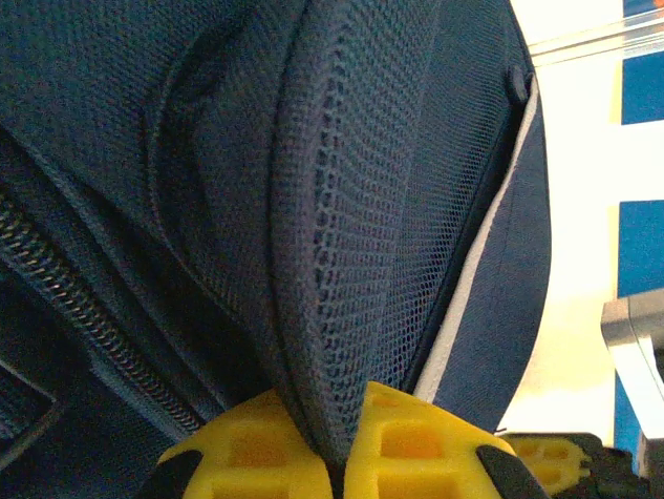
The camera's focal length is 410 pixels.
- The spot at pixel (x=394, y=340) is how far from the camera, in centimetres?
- 9.9 centimetres
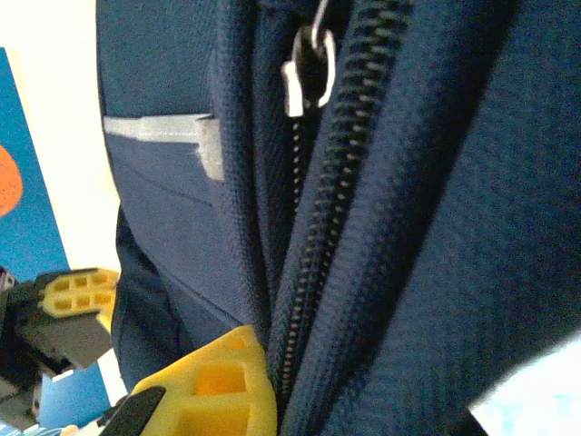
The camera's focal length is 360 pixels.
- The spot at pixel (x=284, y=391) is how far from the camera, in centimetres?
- 6.2 centimetres
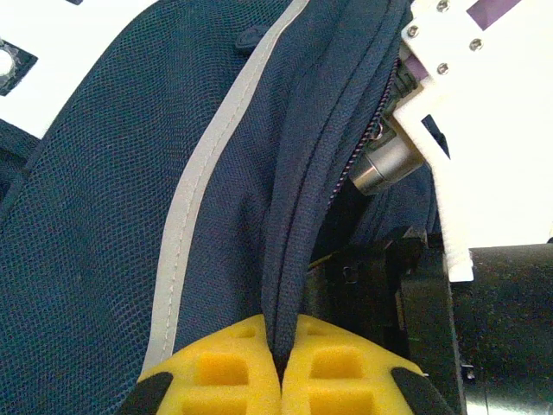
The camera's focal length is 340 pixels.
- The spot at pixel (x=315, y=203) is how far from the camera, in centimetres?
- 7.7 centimetres
